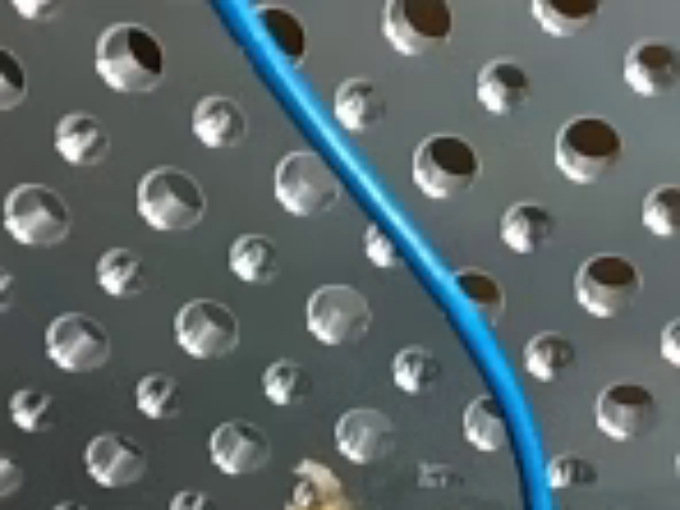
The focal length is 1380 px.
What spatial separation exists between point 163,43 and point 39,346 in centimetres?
5.2

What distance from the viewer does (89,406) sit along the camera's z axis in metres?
0.219

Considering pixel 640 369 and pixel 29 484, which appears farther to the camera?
pixel 29 484

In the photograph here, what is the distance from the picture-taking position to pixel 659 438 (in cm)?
20.0

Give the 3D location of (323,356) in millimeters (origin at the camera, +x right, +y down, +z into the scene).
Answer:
(-2, 15, 208)

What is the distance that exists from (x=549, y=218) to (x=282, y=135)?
0.039 metres

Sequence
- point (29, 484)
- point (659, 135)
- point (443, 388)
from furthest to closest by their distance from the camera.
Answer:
1. point (29, 484)
2. point (443, 388)
3. point (659, 135)

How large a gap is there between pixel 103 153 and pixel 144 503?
2.22 inches

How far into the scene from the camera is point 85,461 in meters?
0.223

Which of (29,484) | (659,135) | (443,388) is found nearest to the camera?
(659,135)

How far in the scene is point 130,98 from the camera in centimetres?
20.0

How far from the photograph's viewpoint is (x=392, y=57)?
190 millimetres

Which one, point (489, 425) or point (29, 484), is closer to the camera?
point (489, 425)

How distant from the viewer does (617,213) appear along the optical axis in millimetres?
190

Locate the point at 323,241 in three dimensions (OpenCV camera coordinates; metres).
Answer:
(-0.002, -0.002, 0.201)

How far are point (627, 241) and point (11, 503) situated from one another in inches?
4.23

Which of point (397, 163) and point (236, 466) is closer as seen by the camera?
point (397, 163)

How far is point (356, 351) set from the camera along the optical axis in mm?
206

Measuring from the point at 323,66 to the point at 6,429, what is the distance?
0.079 m

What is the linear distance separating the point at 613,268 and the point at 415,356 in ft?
0.106

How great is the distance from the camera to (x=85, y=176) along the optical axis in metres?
0.206

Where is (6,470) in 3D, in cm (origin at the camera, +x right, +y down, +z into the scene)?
(-5.2, 3.5, 23.0)

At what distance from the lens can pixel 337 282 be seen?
203mm
